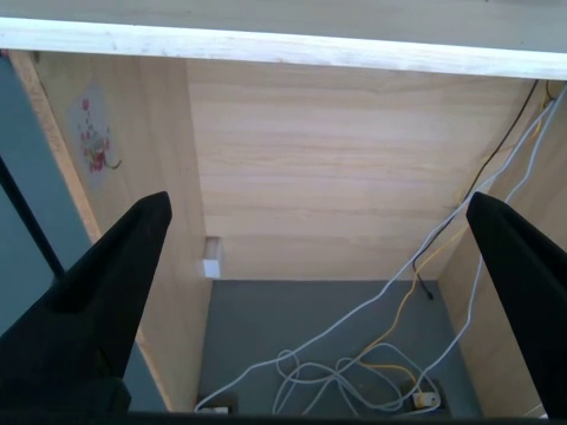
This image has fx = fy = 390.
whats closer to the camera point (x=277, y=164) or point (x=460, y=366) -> Point (x=277, y=164)
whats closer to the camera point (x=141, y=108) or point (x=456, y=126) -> Point (x=141, y=108)
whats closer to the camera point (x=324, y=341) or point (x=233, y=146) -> Point (x=233, y=146)
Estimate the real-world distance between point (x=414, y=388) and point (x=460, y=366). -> Roughly 16 centimeters
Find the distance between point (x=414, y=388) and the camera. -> Roughly 103 centimeters
